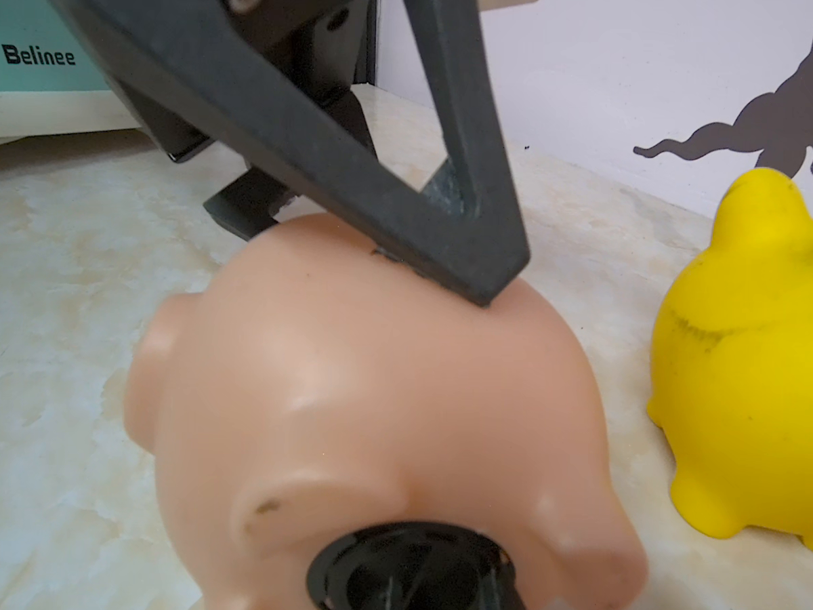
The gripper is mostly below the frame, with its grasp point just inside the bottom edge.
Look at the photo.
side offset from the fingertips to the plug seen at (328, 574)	Left 22 mm
